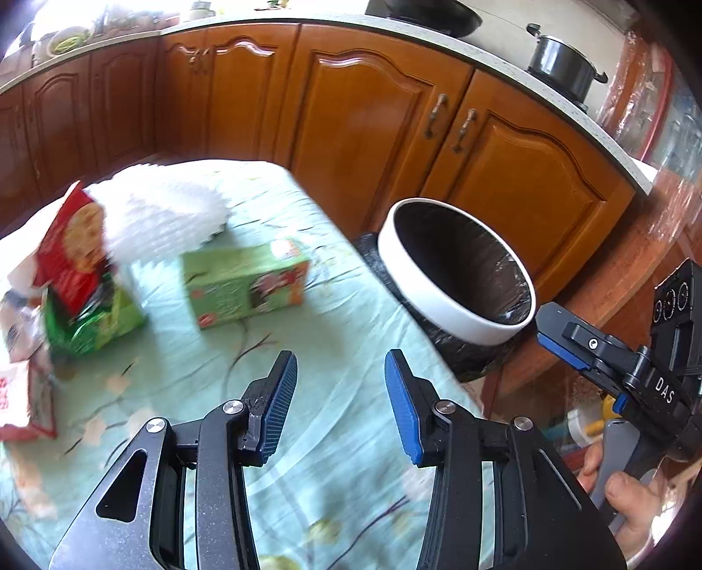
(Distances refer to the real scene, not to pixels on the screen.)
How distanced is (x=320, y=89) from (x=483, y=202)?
48.6cm

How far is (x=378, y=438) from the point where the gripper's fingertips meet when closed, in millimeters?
69

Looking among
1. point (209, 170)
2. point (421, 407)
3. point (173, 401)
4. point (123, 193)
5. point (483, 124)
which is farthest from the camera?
point (483, 124)

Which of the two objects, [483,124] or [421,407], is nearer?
[421,407]

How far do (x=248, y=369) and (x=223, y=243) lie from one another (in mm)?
123

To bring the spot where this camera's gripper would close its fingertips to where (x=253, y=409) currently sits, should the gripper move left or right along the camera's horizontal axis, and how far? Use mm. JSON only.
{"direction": "left", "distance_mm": 27}

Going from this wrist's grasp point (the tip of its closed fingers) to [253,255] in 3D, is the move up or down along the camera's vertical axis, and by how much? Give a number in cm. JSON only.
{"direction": "up", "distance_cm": 5.6}

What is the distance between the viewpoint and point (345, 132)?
599 millimetres

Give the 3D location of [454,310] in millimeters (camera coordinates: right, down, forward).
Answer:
(95, 18, 206)

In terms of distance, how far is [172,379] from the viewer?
14.3cm

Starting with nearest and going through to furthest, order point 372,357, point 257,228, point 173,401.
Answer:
1. point 173,401
2. point 372,357
3. point 257,228

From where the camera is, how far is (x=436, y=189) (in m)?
0.57

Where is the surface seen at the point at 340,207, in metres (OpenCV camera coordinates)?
(0.007, -0.228, 0.745)

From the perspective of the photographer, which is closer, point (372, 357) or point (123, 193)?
point (123, 193)

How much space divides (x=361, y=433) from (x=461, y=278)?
0.30m

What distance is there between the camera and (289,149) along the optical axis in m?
0.71

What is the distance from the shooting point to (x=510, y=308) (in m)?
0.28

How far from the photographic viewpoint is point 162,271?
0.630 feet

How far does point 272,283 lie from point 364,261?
0.11m

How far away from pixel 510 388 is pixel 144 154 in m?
1.86

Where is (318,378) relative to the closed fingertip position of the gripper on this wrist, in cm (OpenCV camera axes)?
(-1.3, 2.4, 4.0)

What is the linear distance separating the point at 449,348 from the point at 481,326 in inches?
1.35

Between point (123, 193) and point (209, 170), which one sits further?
point (209, 170)

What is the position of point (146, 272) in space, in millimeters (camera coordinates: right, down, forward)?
(-161, -14, 187)

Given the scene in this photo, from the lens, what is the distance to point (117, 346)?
0.14 m

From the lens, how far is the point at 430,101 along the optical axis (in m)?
0.45

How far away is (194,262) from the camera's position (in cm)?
15.1
